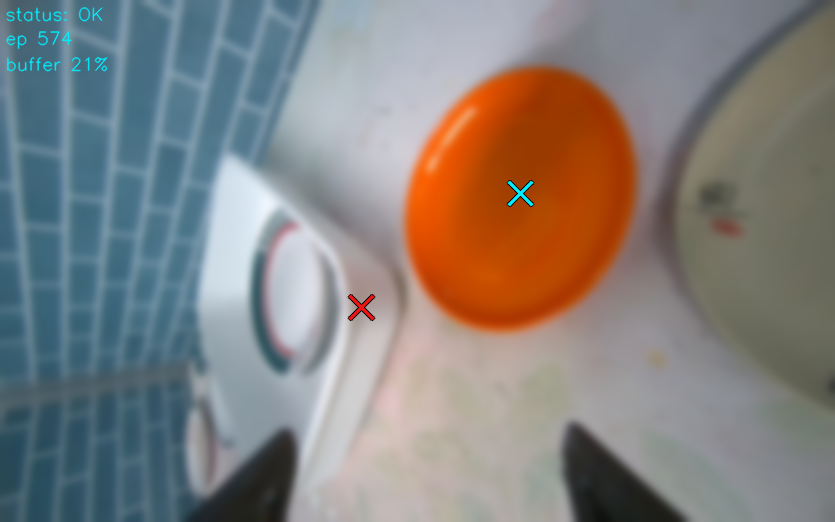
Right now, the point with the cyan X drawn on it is 5.9 in from the gripper tips.
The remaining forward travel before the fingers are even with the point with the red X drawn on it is 4.4 in.
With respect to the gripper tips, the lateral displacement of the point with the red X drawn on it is 1.7 in left.
